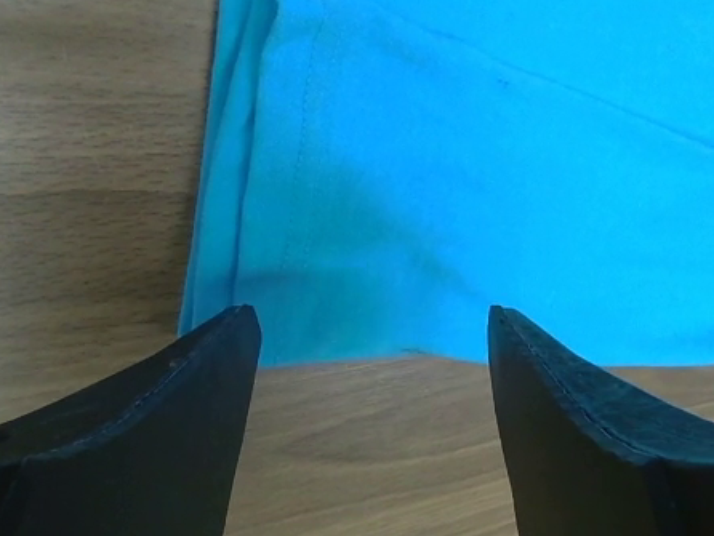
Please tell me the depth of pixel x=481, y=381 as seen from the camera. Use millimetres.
214 millimetres

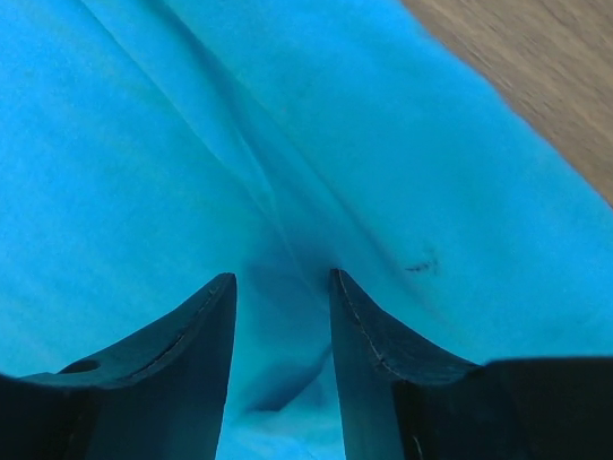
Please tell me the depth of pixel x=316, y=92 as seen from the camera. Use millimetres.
129 millimetres

